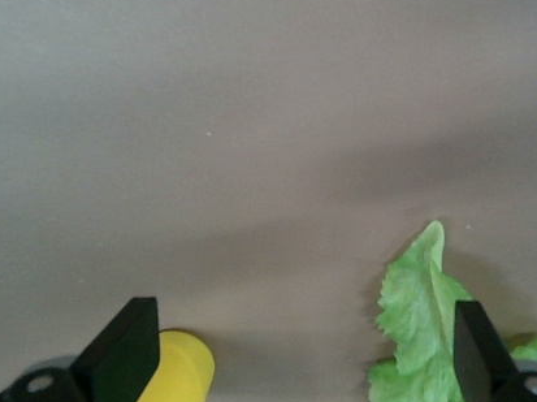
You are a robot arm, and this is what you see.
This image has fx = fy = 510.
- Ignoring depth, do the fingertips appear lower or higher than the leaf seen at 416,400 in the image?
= higher
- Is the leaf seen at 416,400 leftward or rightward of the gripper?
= right
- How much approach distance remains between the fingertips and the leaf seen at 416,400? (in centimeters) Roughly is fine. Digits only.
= 11
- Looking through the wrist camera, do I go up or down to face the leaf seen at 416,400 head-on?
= down
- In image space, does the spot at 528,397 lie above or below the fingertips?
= below
